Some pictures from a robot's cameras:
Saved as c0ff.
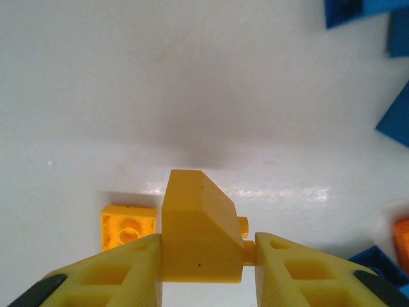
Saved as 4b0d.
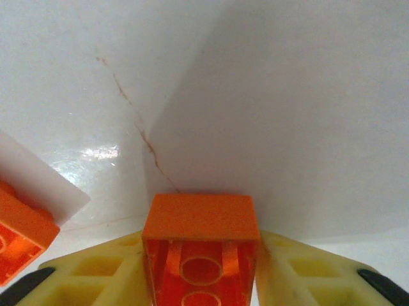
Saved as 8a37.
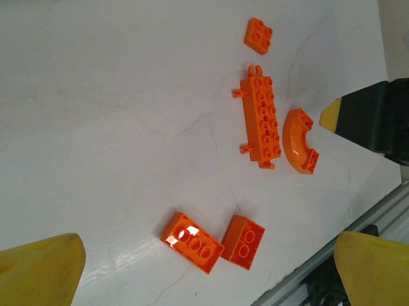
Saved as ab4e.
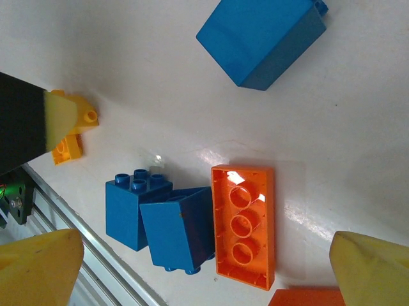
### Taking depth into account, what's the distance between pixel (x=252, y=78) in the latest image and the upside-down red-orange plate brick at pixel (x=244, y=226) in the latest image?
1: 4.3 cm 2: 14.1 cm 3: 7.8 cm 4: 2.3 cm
3

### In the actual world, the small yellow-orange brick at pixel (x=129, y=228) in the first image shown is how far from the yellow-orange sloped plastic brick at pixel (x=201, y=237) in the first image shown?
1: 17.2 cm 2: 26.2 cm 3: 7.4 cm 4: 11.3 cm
3

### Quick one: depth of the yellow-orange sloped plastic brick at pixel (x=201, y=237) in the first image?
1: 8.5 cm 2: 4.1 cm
1

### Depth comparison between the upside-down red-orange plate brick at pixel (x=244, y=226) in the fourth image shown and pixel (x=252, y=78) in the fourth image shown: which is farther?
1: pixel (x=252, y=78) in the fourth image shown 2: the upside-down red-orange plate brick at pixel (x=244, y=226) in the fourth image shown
2

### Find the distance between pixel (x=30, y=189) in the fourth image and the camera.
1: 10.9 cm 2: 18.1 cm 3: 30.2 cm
3

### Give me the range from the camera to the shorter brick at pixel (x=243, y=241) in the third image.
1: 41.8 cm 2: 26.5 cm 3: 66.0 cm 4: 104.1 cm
2

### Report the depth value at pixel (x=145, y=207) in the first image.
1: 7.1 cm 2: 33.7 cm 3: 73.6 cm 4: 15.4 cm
4

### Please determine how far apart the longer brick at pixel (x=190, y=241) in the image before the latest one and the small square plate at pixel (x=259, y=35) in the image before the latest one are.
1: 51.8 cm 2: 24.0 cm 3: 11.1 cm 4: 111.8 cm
2

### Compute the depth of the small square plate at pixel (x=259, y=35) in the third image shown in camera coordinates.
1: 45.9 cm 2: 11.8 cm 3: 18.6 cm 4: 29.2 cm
4

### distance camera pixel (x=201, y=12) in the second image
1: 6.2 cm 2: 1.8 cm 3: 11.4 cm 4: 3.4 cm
1

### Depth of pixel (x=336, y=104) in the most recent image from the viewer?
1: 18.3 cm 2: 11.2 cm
2

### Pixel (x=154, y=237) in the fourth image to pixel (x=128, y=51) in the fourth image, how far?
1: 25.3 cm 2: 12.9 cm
2

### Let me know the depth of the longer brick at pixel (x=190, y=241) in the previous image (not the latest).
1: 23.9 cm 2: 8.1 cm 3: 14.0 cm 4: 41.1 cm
1

